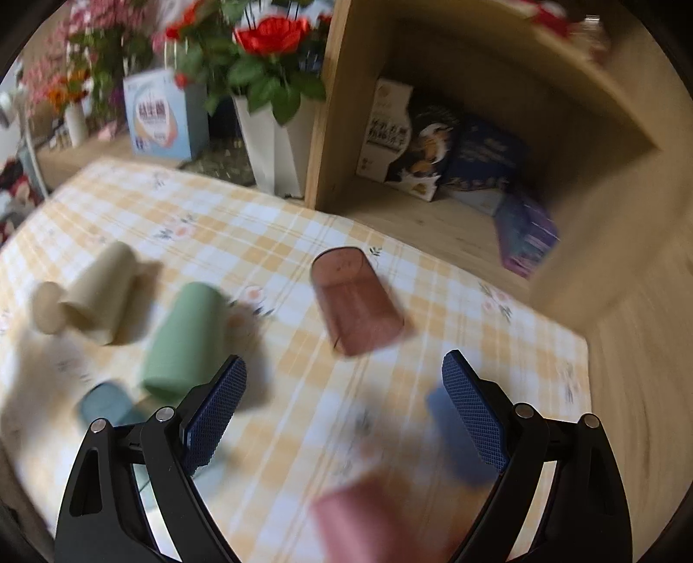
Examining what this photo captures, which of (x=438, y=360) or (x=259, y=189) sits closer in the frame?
(x=438, y=360)

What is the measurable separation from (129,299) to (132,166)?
41.8 cm

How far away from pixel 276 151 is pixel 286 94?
13.0 cm

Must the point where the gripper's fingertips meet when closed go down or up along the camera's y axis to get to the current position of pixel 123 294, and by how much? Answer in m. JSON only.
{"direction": "up", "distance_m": 0.029}

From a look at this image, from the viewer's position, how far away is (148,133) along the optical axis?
0.464 metres

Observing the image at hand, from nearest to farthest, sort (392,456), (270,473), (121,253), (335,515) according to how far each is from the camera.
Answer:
(335,515) < (270,473) < (392,456) < (121,253)

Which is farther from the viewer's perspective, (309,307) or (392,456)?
(309,307)

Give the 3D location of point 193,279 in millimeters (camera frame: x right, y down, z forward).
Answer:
(-176, -9, 282)

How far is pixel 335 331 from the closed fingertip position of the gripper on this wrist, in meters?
0.109

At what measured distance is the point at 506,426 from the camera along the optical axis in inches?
2.48

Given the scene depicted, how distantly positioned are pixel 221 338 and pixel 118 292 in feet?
0.451

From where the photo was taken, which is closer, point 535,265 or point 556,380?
point 556,380

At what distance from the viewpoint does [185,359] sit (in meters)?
0.161

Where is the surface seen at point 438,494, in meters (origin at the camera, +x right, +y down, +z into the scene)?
(0.089, 0.192, 0.181)

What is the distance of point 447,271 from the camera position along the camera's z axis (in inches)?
14.50

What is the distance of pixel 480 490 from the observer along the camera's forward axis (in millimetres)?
183

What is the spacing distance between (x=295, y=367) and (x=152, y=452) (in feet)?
0.645

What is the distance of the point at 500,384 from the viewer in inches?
10.43

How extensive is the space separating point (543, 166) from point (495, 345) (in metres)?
0.466

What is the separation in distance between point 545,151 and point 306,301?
2.082 feet

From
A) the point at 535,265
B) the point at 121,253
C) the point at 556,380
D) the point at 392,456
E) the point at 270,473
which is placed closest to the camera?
the point at 270,473

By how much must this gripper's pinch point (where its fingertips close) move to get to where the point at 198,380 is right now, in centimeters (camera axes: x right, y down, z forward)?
(-10.1, 2.8, 2.9)

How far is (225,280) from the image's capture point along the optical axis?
290 millimetres

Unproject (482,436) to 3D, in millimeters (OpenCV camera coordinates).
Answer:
(48, 51, 71)

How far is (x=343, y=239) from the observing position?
0.366 metres

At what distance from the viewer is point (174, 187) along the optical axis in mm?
390

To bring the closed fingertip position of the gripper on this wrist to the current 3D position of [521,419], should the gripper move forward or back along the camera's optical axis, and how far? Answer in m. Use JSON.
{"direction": "back", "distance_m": 0.066}
